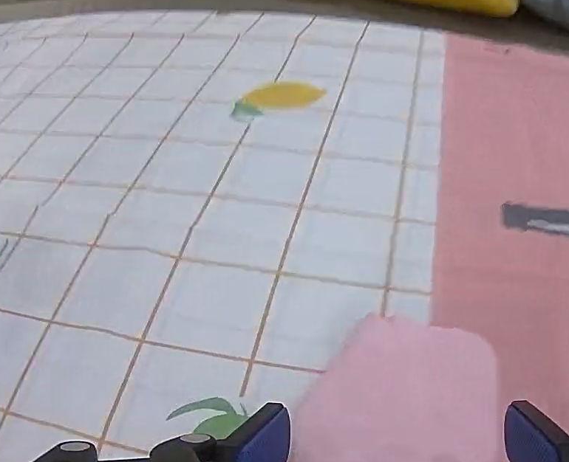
Measured from the camera, pixel (171,254) is 11 inches away.
Measured from the camera, pixel (560,318) is 9 inches away.
Measured from the camera, pixel (525,80) is 15 inches away.
Measured from the camera, pixel (191,148) is 13 inches away.
Measured from the camera, pixel (128,123) is 14 inches away.
